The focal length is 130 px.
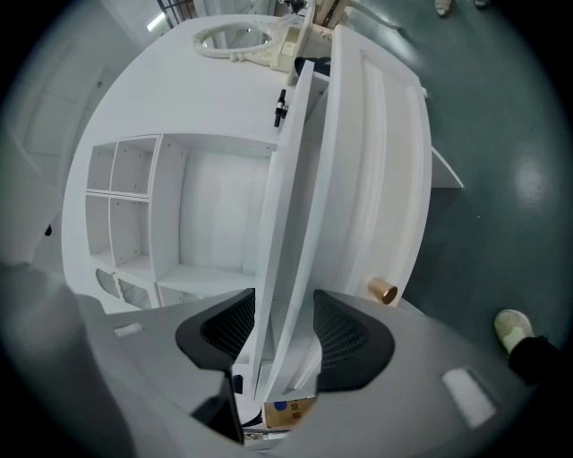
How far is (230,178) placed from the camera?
689 millimetres

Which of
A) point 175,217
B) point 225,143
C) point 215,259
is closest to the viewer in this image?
point 225,143

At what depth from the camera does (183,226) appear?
27.10 inches

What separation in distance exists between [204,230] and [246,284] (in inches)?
15.34

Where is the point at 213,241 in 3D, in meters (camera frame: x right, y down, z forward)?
(-0.418, 0.093, 0.733)

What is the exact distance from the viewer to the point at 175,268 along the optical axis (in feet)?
2.10

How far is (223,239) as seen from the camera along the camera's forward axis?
0.74 metres

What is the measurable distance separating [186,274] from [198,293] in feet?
0.61

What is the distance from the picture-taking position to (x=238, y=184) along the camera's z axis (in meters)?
0.70

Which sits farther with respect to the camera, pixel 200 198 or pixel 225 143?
pixel 200 198

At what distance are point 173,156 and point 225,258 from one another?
614mm

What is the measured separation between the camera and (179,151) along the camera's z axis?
21.32 inches

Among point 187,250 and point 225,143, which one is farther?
point 187,250

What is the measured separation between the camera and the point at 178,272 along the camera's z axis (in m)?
0.62

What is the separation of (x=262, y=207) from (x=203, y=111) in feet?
2.23

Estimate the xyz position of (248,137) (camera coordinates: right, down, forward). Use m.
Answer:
(-0.143, -0.343, 0.461)

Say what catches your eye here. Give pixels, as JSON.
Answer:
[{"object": "copper knob", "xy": [383, 292]}]

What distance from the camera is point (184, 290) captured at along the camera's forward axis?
0.51m
